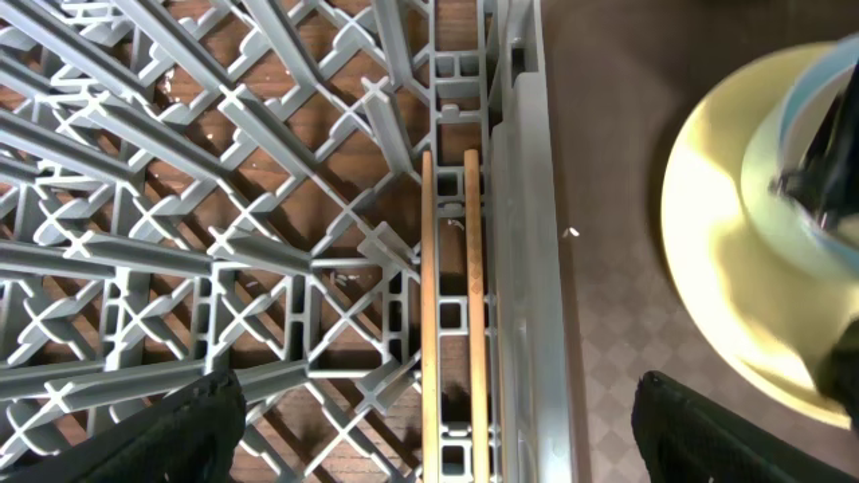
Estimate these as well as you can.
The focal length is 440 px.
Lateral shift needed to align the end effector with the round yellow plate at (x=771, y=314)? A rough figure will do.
Right 171 millimetres
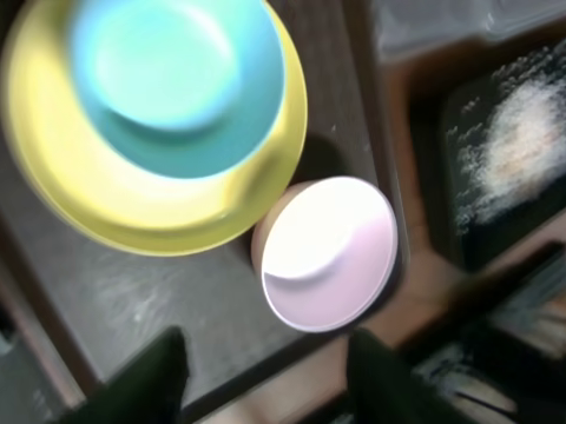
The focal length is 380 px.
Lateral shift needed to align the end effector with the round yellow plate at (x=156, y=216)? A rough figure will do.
Left 73 millimetres
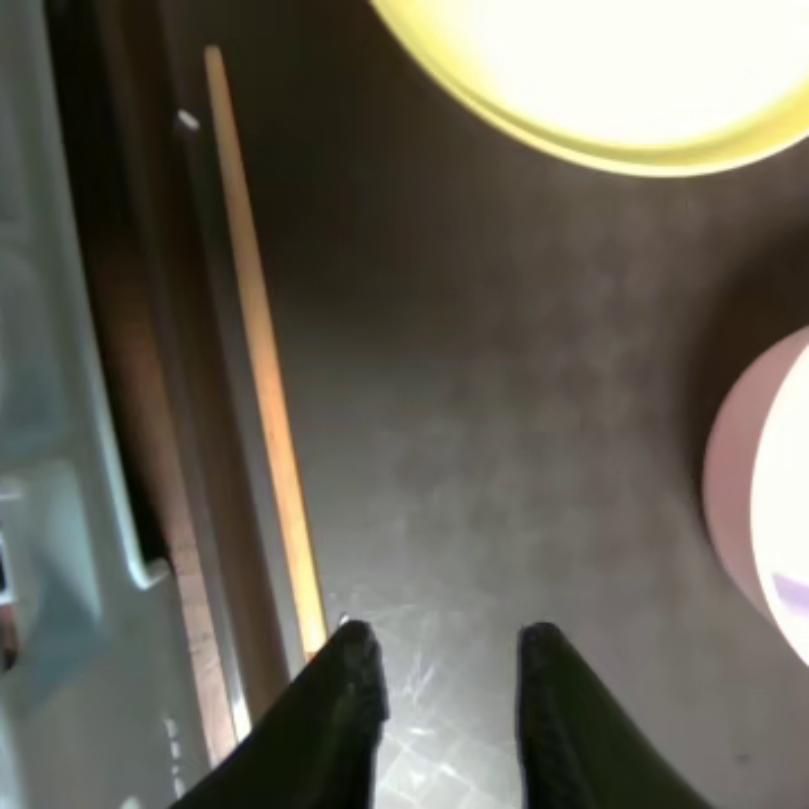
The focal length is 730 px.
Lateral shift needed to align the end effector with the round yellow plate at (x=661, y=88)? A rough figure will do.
Right 67 millimetres
